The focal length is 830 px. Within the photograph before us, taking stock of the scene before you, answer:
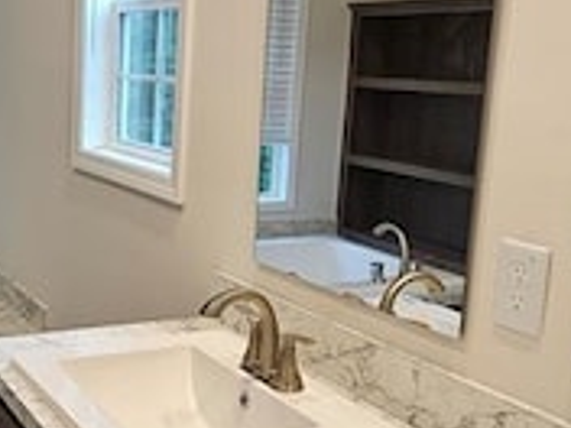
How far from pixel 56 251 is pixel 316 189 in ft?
4.56

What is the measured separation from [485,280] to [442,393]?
7.8 inches

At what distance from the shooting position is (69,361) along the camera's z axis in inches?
61.8

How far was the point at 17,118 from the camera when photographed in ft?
10.00

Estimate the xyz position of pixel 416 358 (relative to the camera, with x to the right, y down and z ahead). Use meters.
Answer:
(0.21, 0.24, 1.46)

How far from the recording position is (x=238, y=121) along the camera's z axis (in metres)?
1.84

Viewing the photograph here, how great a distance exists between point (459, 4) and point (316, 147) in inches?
16.6

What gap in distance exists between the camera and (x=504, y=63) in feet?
4.31

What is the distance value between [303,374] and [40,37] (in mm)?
1726

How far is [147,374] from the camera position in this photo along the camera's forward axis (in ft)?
5.49

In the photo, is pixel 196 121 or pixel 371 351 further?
pixel 196 121

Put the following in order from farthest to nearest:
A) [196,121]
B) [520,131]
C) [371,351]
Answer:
1. [196,121]
2. [371,351]
3. [520,131]

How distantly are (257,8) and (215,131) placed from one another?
31 centimetres

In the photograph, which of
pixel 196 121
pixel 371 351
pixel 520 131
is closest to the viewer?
pixel 520 131

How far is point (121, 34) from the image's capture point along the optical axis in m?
2.42

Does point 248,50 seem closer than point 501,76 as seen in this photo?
No

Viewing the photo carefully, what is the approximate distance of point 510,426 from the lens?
1302mm

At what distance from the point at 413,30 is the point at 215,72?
55 cm

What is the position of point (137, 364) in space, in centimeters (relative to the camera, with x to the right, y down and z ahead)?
(-31, 31, 166)

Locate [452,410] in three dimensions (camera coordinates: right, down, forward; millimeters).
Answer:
(249, 310, 1388)

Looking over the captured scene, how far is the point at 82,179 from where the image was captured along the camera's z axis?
8.37 feet

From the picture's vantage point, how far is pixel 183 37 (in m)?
2.00
